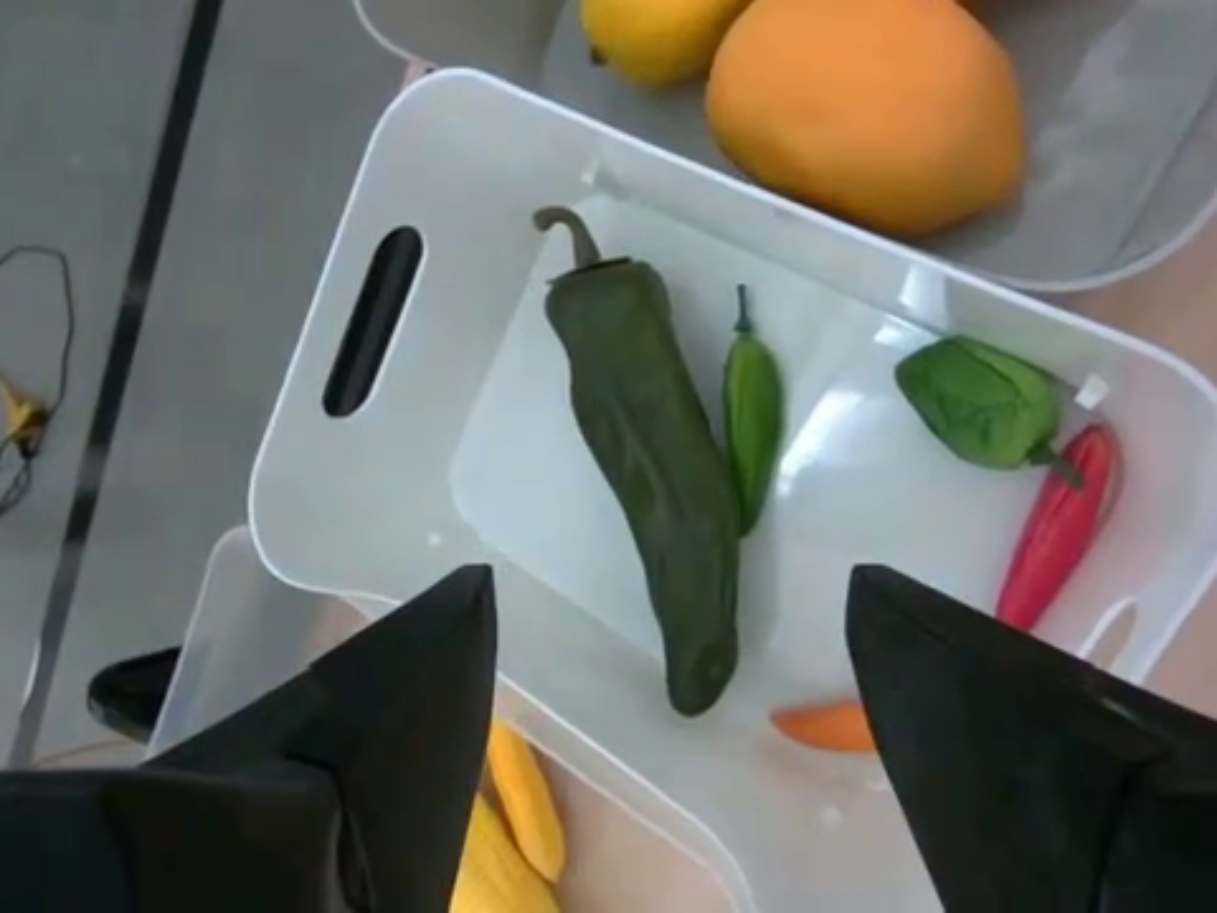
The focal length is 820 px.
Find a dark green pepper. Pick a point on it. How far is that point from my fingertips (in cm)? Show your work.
Where the fingertips would meet: pixel (672, 608), depth ≈ 11.0 cm
Dark green pepper: pixel (635, 404), depth ≈ 22.1 cm
Forward = object depth - fingertip depth = 22.1 - 11.0 = 11.1 cm
Right of the fingertips ≈ 0.0 cm
Down from the fingertips ≈ -3.5 cm
Straight-line distance = √(forward² + right² + down²) = √(11.1² + 0.0² + (-3.5)²) = 11.6 cm
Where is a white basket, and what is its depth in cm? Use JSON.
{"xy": [404, 490], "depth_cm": 26.5}
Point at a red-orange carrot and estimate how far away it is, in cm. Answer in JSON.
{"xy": [827, 726], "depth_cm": 23.1}
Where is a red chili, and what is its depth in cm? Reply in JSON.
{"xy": [1076, 495], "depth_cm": 19.8}
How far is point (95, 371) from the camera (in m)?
1.75
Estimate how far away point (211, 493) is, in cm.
160.8
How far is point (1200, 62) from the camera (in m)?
0.19
